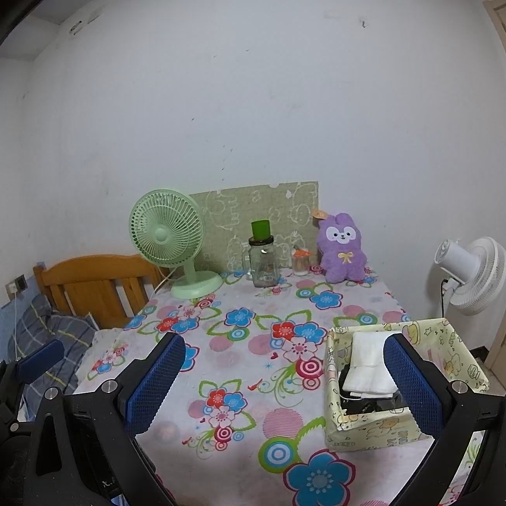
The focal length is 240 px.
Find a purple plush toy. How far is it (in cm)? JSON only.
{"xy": [338, 241], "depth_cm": 68.4}
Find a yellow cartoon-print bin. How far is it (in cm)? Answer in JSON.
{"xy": [436, 339], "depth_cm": 31.9}
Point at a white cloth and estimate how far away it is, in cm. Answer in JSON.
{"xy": [368, 378], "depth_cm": 25.8}
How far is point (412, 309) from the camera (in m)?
0.899
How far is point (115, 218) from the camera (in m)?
0.754
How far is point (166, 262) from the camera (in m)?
0.595
